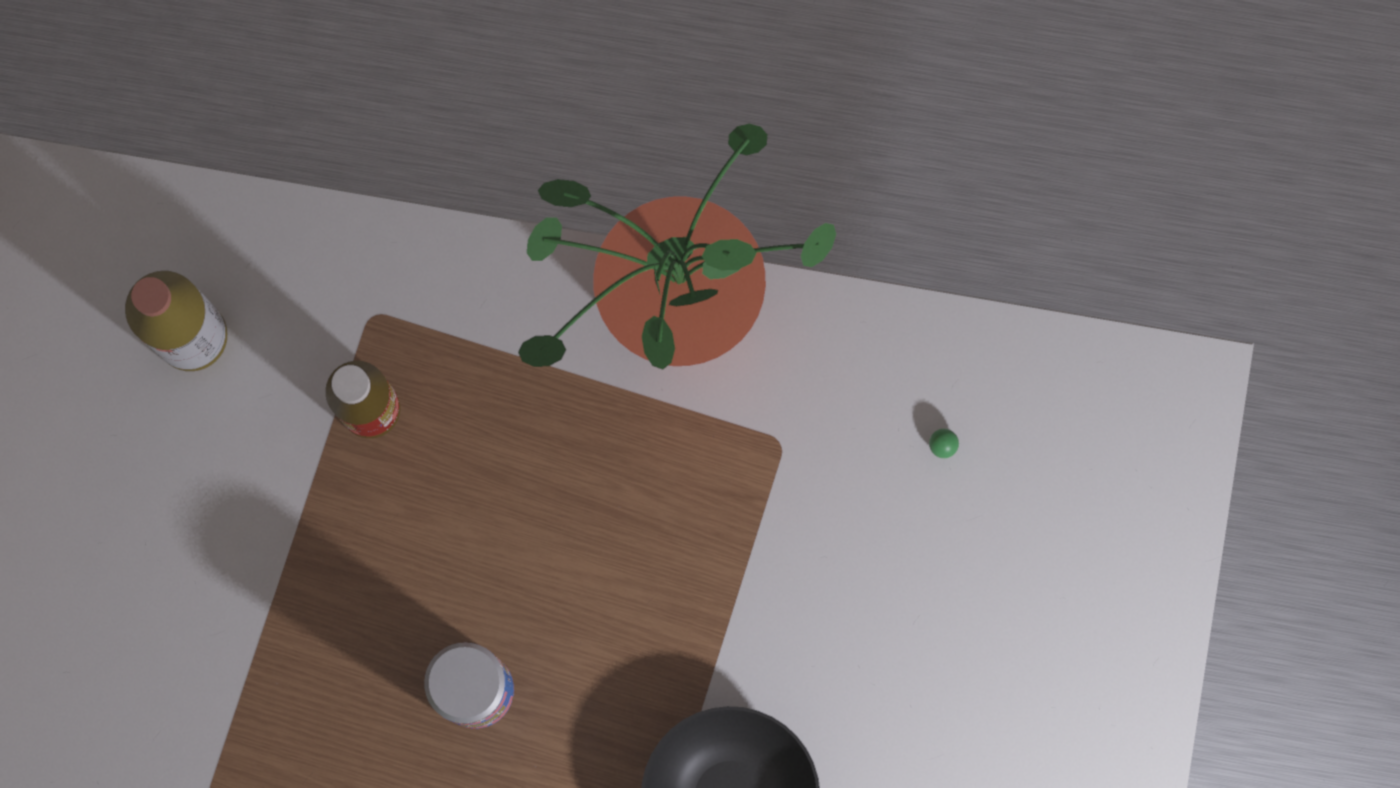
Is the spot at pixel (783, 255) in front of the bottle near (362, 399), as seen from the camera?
no
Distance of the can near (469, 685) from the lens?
approximately 263 centimetres
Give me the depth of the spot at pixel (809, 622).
approximately 276 centimetres
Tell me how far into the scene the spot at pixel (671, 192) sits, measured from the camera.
approximately 358 centimetres
